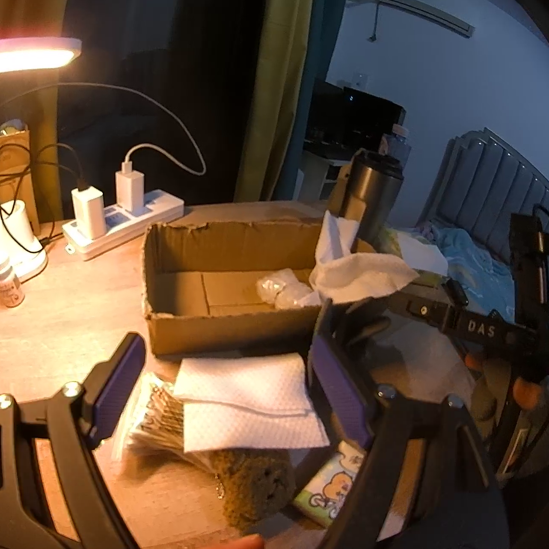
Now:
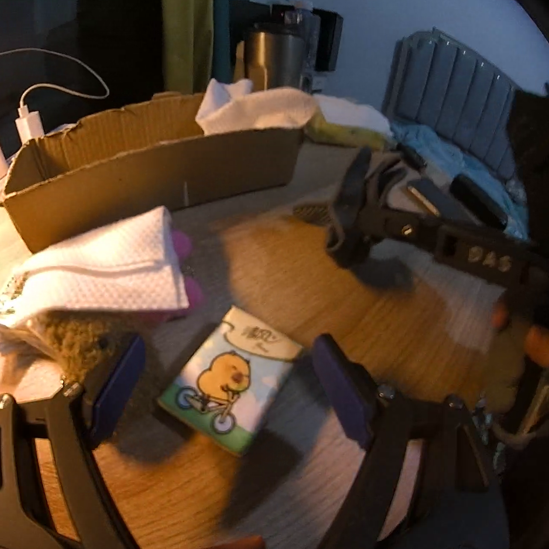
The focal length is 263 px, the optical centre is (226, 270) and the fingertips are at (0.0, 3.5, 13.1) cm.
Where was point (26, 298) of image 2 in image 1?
[199, 429]
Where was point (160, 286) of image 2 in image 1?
[309, 429]
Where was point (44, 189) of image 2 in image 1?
[204, 320]
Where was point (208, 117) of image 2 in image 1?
[328, 262]
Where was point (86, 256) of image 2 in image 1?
[247, 395]
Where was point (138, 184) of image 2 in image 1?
[280, 328]
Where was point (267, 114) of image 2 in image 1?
[373, 270]
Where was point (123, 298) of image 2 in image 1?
[289, 439]
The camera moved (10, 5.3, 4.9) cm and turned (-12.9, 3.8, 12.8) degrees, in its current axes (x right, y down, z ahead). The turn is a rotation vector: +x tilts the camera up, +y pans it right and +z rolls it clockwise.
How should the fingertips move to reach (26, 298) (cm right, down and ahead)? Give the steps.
Match in image 1: (199, 429)
Lens distortion: too large to triangulate
Estimated depth: about 11.2 cm
Right of the camera: about -10.9 cm
Down from the camera: about 1.5 cm
From the fingertips = (right, down, depth) - fingertips = (-10.9, 1.5, 11.2) - (0.0, 3.5, 13.1) = (-10.9, -2.0, -1.9) cm
Between the fingers? no
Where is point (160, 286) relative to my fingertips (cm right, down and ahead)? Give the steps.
Match in image 1: (309, 429)
Lens distortion: too large to triangulate
Estimated depth: about 12.6 cm
Right of the camera = (x - centre x) * depth / focal length = (160 - 226) * 12.6 / 263 = -3.2 cm
Down from the camera = (y - centre y) * depth / focal length = (286 - 270) * 12.6 / 263 = 0.8 cm
From the fingertips = (right, down, depth) - fingertips = (-3.2, 0.8, 12.6) - (0.0, 3.5, 13.1) = (-3.2, -2.7, -0.5) cm
Between the fingers? no
